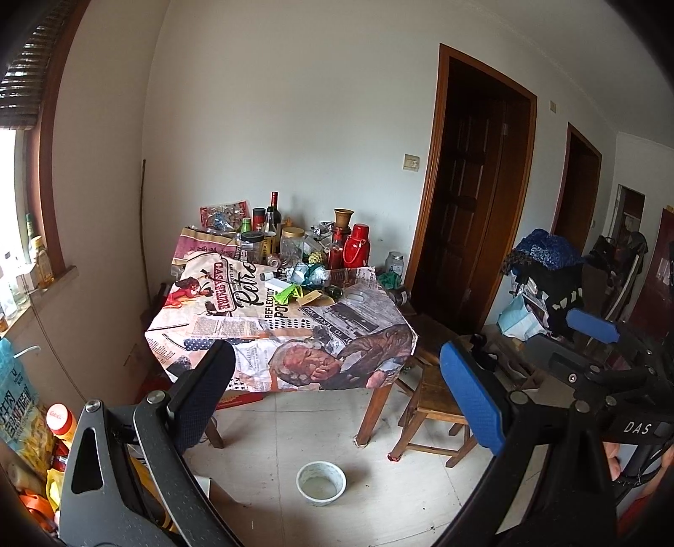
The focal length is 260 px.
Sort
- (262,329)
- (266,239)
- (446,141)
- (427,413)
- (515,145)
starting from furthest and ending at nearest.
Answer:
(446,141) → (515,145) → (266,239) → (427,413) → (262,329)

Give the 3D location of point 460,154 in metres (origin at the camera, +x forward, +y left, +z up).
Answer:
(1.918, -1.071, 1.020)

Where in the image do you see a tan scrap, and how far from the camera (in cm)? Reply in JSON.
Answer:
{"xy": [310, 298], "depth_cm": 79.9}

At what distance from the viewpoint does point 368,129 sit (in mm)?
1153

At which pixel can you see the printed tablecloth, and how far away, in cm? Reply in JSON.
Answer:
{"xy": [253, 333], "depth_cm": 65.9}

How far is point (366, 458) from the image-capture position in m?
0.981

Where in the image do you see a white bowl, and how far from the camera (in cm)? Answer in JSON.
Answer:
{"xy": [321, 483], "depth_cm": 83.0}

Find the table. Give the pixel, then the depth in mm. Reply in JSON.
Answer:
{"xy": [202, 333], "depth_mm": 621}

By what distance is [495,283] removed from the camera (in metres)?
1.752

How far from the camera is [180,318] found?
2.139 feet

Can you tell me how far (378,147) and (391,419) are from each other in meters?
1.429

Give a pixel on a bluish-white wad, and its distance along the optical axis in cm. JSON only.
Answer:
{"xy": [310, 273], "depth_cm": 87.8}

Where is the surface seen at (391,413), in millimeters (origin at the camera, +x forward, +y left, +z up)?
(1239, -292, -776)

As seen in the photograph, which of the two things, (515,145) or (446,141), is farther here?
(446,141)

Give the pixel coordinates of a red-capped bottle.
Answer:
(59, 421)

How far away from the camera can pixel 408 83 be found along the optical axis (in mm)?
1058

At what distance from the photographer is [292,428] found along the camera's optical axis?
1098 mm

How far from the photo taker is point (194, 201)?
114.0cm

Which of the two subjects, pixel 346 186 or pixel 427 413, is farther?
pixel 346 186

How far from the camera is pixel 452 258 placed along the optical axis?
2180 mm

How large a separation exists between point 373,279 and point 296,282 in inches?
13.14

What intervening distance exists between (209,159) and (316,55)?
2.429 ft

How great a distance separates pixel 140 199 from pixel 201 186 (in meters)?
0.377
